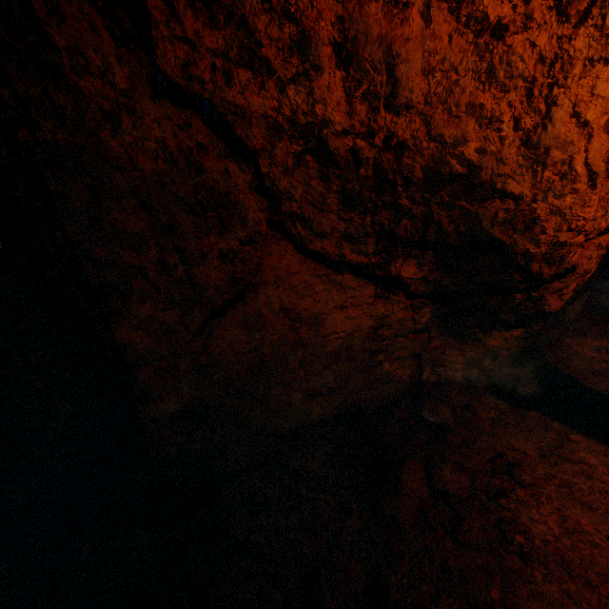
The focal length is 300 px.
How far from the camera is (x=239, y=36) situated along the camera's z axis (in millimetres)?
1279

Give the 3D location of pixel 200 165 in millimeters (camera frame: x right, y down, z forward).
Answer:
(-551, -737, 1609)

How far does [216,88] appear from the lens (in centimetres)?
140

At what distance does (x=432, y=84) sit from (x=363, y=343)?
1750 millimetres

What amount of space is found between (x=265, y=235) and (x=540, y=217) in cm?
155

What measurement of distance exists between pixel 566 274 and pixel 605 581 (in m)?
1.76

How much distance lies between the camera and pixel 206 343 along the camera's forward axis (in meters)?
2.15

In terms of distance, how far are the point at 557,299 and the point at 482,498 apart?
1486 millimetres

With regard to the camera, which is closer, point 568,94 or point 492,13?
point 492,13

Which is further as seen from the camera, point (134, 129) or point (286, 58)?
point (134, 129)

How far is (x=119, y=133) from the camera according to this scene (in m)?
1.50

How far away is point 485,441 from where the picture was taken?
8.38 feet

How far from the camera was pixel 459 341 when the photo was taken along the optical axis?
2.78 metres

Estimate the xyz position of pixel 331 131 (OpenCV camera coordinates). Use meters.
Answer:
(0.13, -0.84, 1.48)

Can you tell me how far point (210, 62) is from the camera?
4.39 feet

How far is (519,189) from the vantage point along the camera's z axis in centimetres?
158

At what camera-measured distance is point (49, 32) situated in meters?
1.25

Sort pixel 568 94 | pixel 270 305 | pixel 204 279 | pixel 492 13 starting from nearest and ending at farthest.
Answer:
pixel 492 13, pixel 568 94, pixel 204 279, pixel 270 305

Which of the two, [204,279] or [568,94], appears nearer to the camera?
[568,94]

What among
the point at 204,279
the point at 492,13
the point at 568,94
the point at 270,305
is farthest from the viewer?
the point at 270,305

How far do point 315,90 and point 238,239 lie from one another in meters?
0.88

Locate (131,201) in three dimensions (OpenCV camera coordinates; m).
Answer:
(-0.94, -0.56, 1.66)

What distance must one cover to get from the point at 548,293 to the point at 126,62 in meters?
2.76
